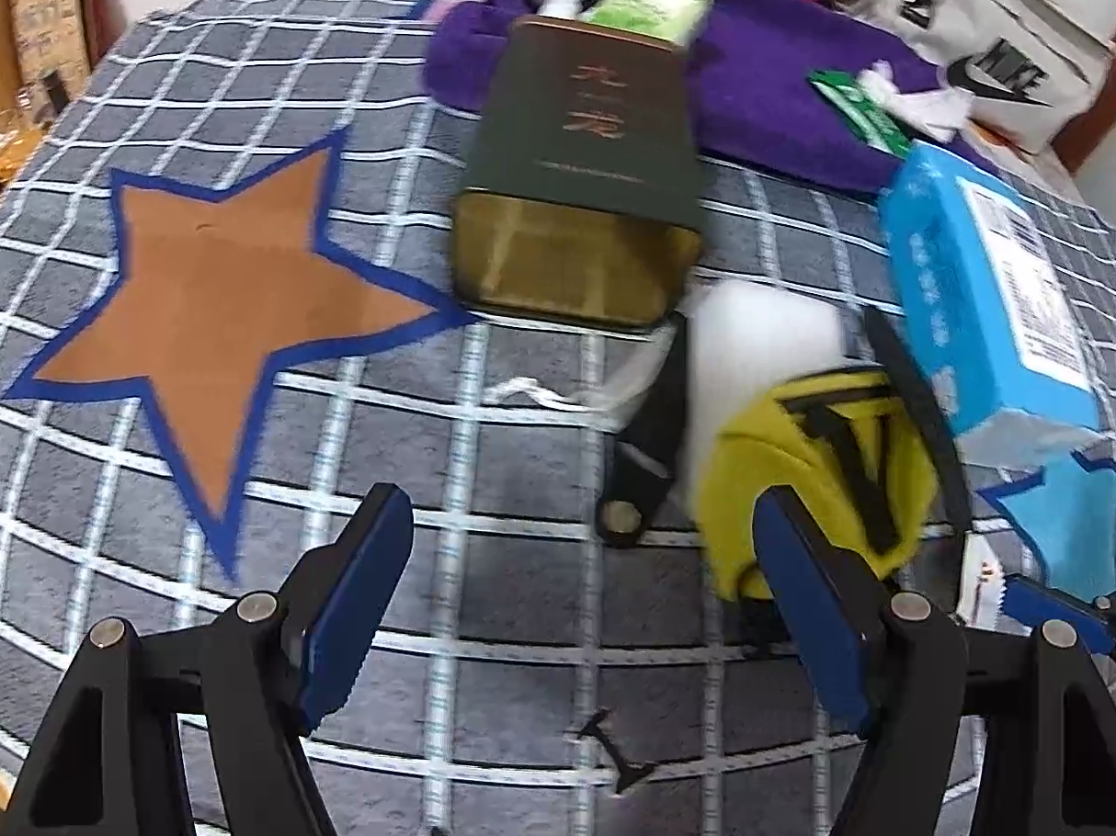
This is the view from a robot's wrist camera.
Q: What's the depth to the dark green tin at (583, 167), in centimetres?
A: 16.9 centimetres.
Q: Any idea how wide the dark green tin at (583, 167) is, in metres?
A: 0.076 metres.
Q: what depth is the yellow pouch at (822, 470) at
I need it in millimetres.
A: 144 millimetres.
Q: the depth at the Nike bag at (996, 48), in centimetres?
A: 35.5 centimetres.
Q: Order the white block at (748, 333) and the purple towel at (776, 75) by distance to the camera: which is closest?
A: The white block.
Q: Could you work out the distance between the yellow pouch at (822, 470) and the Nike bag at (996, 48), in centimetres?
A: 48.2 centimetres.
